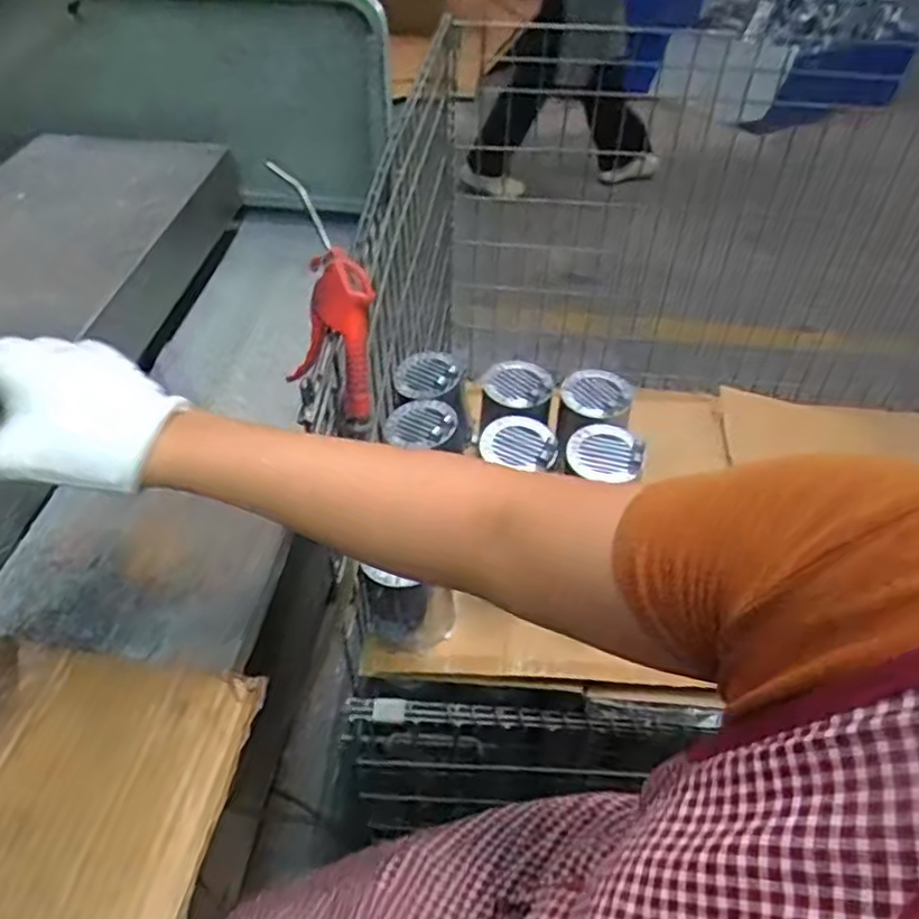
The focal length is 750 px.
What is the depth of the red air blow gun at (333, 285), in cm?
60.8
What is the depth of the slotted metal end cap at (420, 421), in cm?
89.3
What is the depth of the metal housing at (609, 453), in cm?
83.9
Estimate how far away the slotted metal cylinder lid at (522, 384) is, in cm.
90.5
